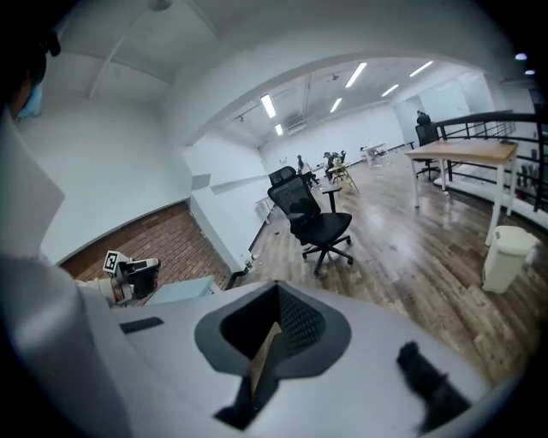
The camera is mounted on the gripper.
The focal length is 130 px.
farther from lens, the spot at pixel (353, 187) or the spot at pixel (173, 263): The spot at pixel (353, 187)
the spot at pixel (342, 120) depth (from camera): 490 cm
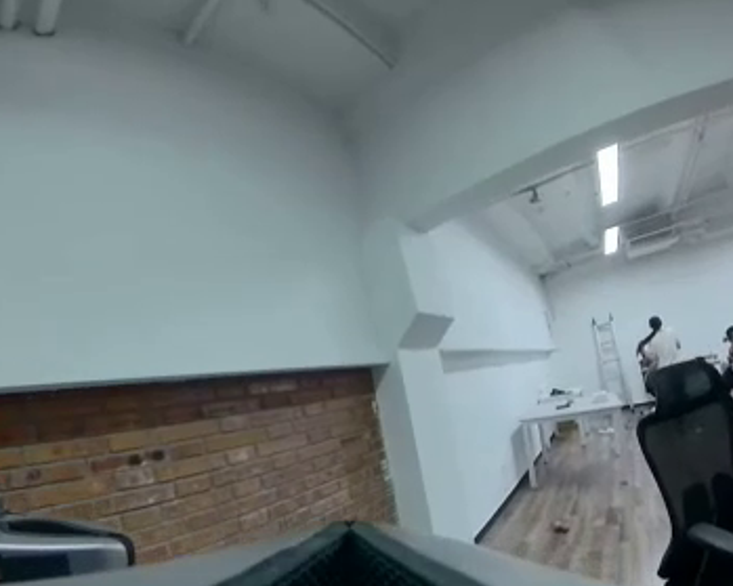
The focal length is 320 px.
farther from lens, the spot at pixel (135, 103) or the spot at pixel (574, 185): The spot at pixel (574, 185)
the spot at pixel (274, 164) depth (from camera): 151 cm
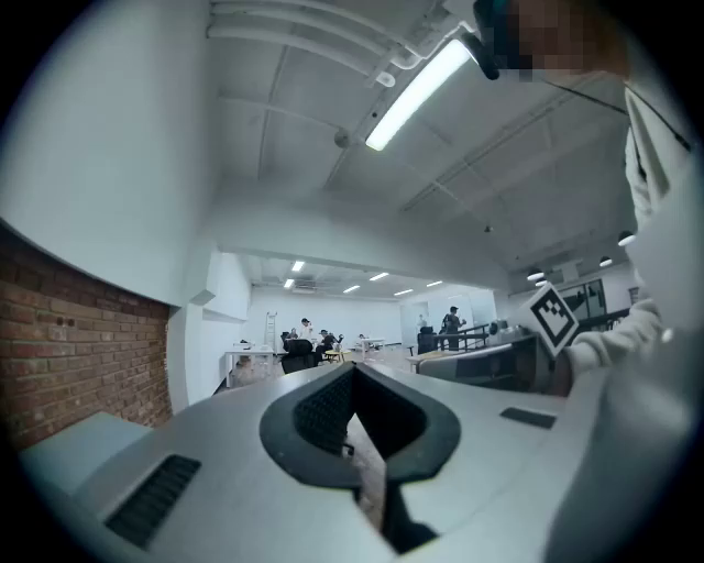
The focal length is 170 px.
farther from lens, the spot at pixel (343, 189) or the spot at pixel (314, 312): The spot at pixel (314, 312)
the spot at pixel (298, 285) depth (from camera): 599 cm
